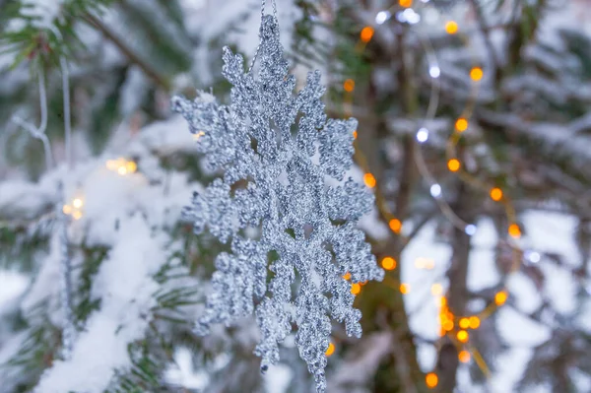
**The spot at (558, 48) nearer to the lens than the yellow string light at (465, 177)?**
No.

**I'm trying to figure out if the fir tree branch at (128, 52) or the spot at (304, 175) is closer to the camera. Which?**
spot at (304, 175)

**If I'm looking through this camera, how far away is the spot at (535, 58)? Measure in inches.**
55.7

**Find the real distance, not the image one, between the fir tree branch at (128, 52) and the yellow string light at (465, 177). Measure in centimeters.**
47.3

